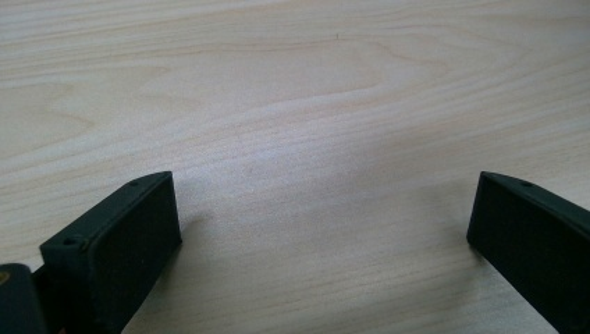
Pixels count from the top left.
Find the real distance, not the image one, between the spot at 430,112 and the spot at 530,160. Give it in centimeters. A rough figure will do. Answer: That's roughly 4 centimeters.
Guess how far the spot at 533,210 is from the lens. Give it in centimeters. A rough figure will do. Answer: 7 centimeters, roughly.
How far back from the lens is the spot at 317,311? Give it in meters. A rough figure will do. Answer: 0.09 meters from the camera.
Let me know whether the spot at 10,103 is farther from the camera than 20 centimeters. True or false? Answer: False
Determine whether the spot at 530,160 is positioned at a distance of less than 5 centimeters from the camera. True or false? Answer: False
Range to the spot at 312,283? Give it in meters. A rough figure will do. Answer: The spot at 312,283 sits about 0.10 meters away.
